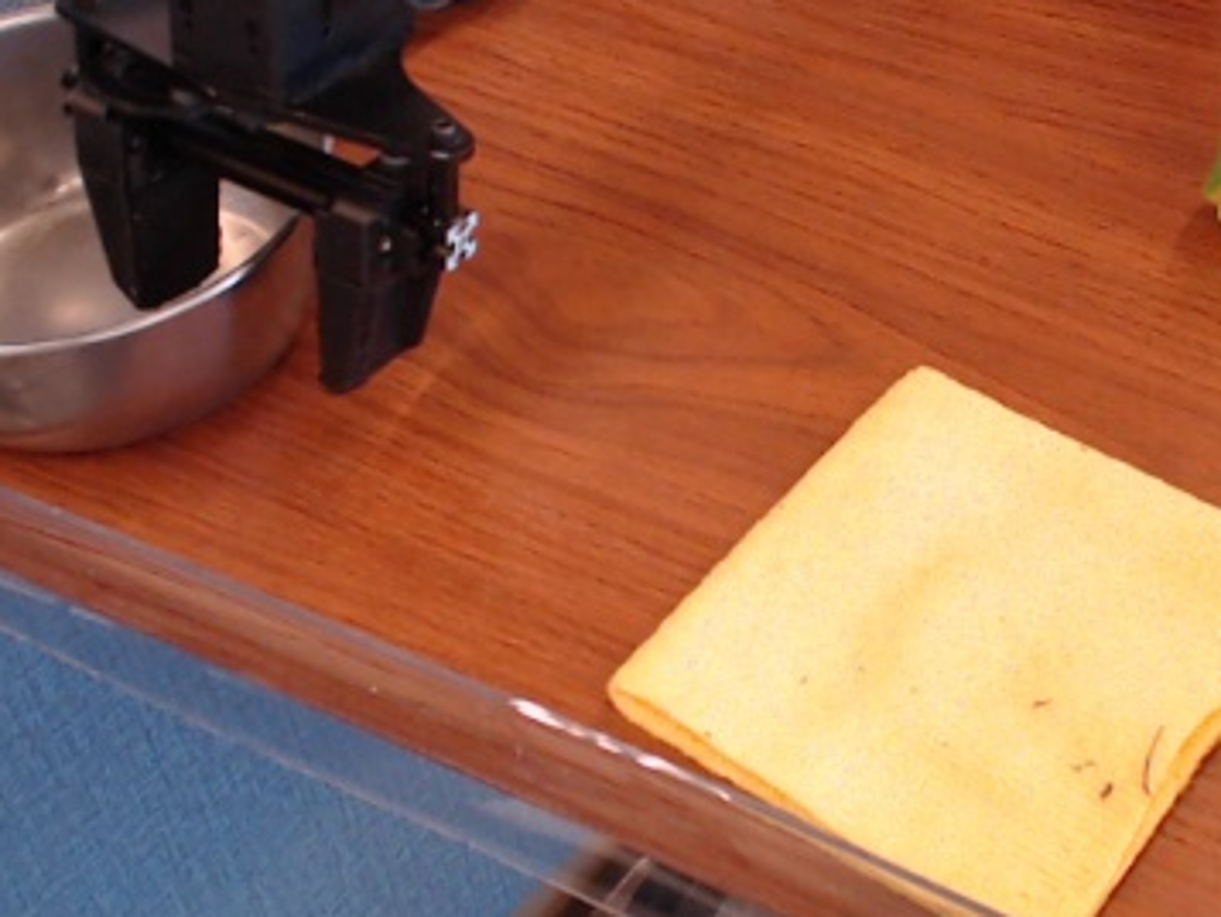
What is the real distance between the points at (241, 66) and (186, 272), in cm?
7.7
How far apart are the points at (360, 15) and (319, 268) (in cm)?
5.2
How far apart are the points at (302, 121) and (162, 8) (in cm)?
5.2
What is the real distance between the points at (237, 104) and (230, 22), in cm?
1.7
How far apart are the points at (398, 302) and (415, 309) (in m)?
0.005
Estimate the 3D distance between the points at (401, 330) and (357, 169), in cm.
4.0
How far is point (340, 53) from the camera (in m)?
0.422
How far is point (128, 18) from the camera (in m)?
0.431
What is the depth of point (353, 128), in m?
0.407
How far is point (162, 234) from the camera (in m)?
0.456
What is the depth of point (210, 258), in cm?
47.5
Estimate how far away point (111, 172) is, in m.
0.438
